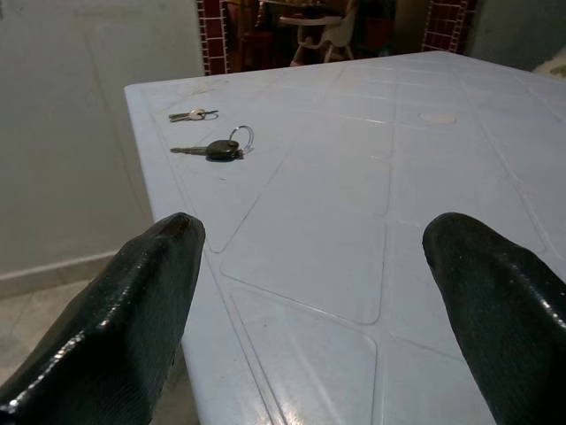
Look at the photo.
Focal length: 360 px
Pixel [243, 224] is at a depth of 28.1 centimeters.
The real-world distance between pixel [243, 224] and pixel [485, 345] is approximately 21.9 centimeters.
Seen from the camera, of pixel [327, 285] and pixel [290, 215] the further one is pixel [290, 215].
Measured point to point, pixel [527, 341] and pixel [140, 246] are 7.6 centimeters apart.
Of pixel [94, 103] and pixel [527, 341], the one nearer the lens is pixel [527, 341].
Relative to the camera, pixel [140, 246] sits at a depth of 7.5 centimeters.
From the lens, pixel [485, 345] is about 7.5 centimeters away.
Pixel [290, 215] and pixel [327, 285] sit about 8.1 centimeters from each other.
